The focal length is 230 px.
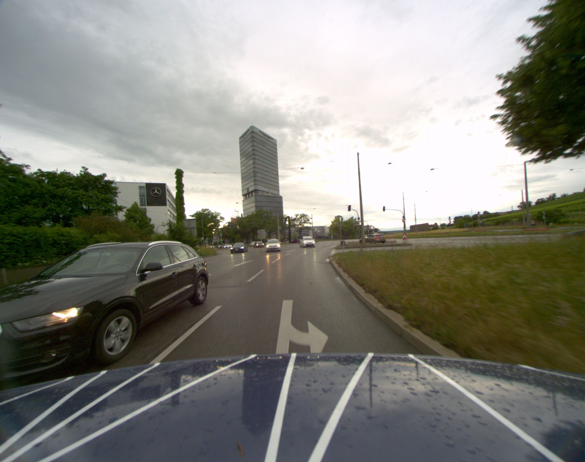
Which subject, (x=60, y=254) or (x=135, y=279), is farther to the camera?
(x=60, y=254)

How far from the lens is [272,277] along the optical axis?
9624 mm

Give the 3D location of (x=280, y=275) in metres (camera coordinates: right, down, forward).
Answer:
(-0.51, 1.99, 10.08)

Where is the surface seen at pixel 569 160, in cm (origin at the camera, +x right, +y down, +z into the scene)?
(741, -187, 608)

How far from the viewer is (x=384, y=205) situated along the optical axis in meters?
45.2

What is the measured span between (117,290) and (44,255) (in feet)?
53.4

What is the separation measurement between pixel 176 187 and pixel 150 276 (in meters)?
31.4

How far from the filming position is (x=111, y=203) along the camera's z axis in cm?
3331

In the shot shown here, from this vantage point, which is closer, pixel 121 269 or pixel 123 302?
pixel 123 302

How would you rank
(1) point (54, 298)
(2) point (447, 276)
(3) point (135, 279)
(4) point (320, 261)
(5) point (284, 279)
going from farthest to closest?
(4) point (320, 261) > (5) point (284, 279) > (2) point (447, 276) > (3) point (135, 279) > (1) point (54, 298)

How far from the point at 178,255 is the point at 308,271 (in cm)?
663

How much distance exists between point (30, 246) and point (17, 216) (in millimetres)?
19726

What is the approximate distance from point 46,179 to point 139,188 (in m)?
45.5

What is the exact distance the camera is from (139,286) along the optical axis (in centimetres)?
352

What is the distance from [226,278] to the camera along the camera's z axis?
32.7ft

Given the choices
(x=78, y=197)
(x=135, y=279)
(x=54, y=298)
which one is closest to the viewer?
(x=54, y=298)

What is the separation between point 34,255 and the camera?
12999 millimetres

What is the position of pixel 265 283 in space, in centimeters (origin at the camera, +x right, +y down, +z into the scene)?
(-101, 196, 846)

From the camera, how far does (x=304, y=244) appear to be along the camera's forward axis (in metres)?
34.0

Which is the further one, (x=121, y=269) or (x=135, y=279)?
(x=121, y=269)

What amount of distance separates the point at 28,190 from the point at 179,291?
15708 mm

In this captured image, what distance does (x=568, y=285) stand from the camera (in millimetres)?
3350

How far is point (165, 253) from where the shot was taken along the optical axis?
4.64 m
